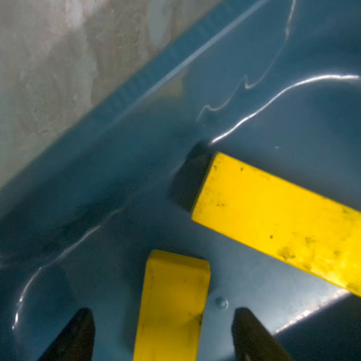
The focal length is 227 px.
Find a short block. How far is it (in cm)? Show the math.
Position in the image: (170, 317)
Endpoints: (138, 316), (201, 325)
Span in the image = √((201 - 138)² + (325 - 316)²) = 64 px
Real span ≈ 2.8 cm
Depth = focal length × real span / span in the image = 227 × 2.8 / 64 = 9.9 cm
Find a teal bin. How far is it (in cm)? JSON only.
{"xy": [351, 44], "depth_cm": 8.1}
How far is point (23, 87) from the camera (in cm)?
11.9
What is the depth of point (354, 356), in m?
0.106
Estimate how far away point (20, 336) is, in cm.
12.7
